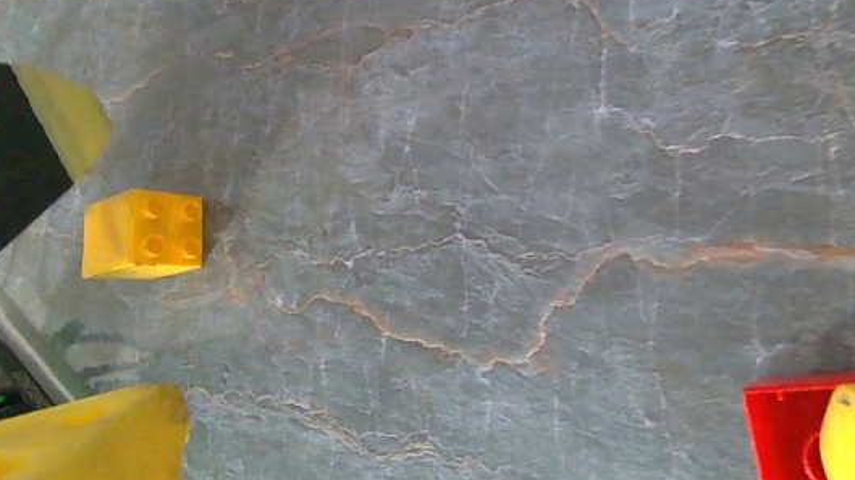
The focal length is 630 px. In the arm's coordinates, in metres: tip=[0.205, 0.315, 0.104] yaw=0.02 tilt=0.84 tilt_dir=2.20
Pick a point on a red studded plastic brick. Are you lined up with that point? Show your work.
Red studded plastic brick: pixel (792, 451)
Where the gripper would land, going straight down: (685, 369)
Error right in the picture ≈ 0.029 m
Error up in the picture ≈ -0.015 m
Picture right, in the arm's axes = (cos(yaw), sin(yaw)) = (cos(0.02), sin(0.02)) = (1.000, 0.020)
Picture up, in the arm's axes = (-sin(yaw), cos(yaw)) = (-0.020, 1.000)
Move = error right × picture right + error up × picture up = 0.029 × (1.000, 0.020) + (-0.015) × (-0.020, 1.000) = (0.029, -0.014) m
Target = tip + move = (0.205, 0.315) + (0.029, -0.014) = (0.234, 0.301) m
Length of the move = √(0.029² + (-0.014)²) = 0.032 m
Lined up (within 0.02 m)? 0.032 ≥ 0.02, so no
